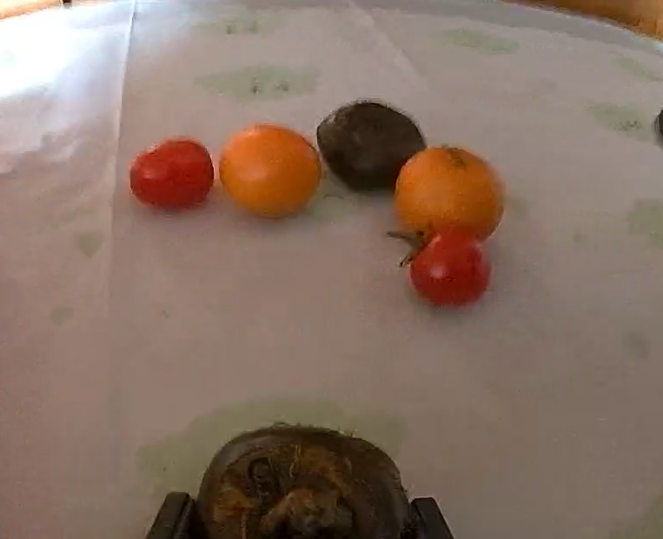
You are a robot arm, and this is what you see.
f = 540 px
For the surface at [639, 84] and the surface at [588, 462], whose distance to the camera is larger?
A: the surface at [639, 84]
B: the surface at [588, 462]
A
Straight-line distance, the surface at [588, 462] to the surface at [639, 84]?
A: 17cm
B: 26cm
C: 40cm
C
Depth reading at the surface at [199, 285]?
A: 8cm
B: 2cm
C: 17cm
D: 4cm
C
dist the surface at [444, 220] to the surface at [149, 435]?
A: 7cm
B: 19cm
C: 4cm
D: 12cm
D
